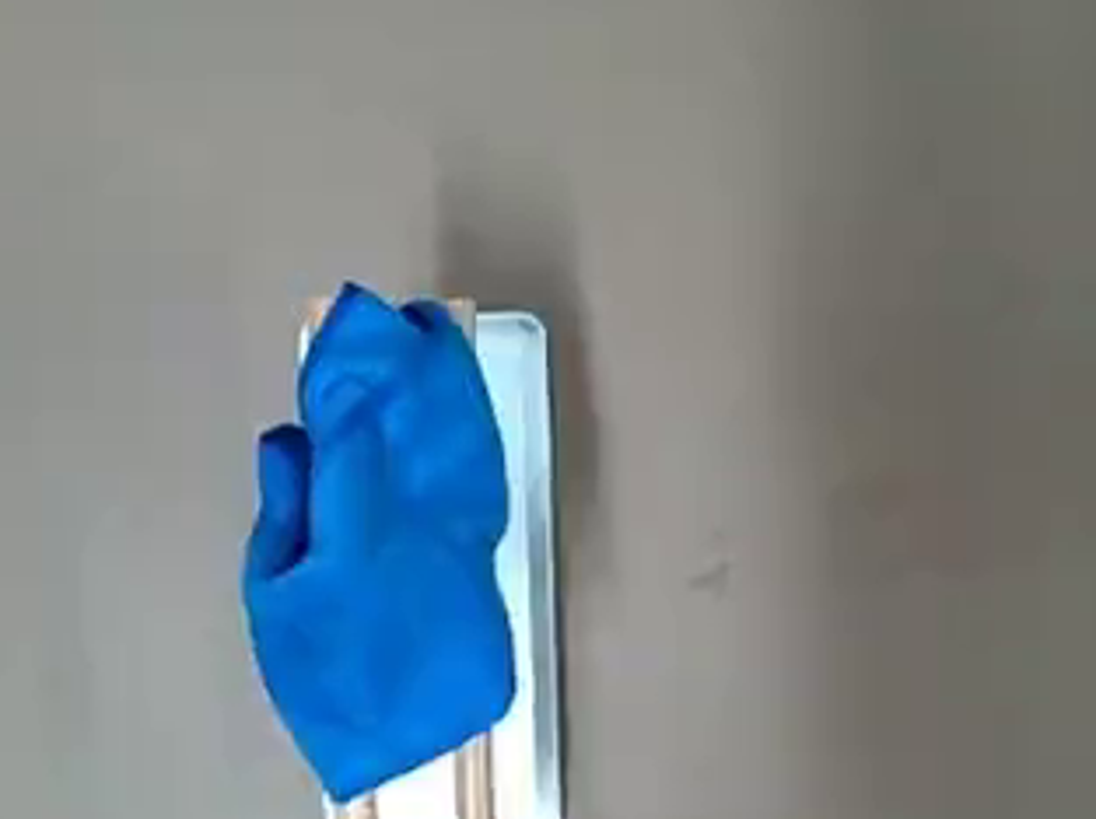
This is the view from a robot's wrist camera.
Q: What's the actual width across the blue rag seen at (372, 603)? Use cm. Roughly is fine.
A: roughly 8 centimeters
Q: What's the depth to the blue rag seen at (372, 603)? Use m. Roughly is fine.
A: roughly 0.43 meters
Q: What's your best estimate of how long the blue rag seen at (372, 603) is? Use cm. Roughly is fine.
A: roughly 16 centimeters
